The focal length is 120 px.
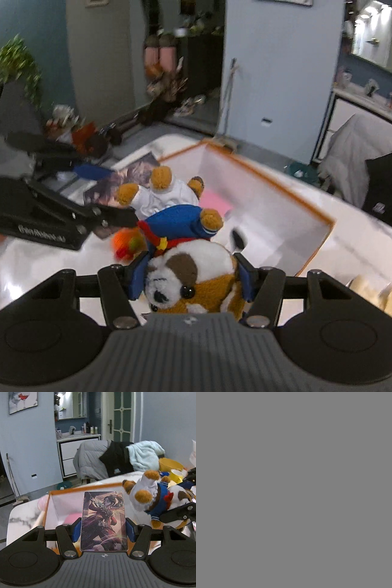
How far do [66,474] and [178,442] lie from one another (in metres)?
1.631

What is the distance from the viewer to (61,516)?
1.266 feet

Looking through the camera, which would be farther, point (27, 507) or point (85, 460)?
point (85, 460)

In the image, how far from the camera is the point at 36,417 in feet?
3.708

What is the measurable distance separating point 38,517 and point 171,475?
61.5cm

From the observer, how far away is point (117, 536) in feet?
0.366

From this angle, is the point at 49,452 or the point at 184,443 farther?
the point at 49,452

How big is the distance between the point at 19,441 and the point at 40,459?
1.435 feet

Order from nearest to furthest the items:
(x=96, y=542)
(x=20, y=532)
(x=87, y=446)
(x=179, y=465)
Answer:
1. (x=96, y=542)
2. (x=20, y=532)
3. (x=179, y=465)
4. (x=87, y=446)

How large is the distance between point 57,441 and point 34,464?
1.494ft

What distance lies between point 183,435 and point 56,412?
5.419 ft

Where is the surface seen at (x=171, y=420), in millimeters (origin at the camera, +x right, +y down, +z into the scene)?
(579, -571, 663)

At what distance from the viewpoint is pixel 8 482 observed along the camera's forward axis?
6.589ft

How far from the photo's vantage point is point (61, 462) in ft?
5.605

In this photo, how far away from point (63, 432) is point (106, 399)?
955 mm

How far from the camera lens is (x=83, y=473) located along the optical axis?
3.009 feet

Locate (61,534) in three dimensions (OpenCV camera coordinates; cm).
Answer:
(-2.9, 3.4, 8.3)

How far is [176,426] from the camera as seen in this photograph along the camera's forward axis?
64.5 cm

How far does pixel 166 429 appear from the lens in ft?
2.469

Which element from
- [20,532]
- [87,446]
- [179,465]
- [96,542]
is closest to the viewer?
[96,542]

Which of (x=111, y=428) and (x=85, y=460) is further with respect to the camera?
(x=111, y=428)

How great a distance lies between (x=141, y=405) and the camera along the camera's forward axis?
2.894 ft

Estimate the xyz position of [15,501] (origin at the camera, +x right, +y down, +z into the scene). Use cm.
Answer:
(-123.4, 16.7, 141.0)
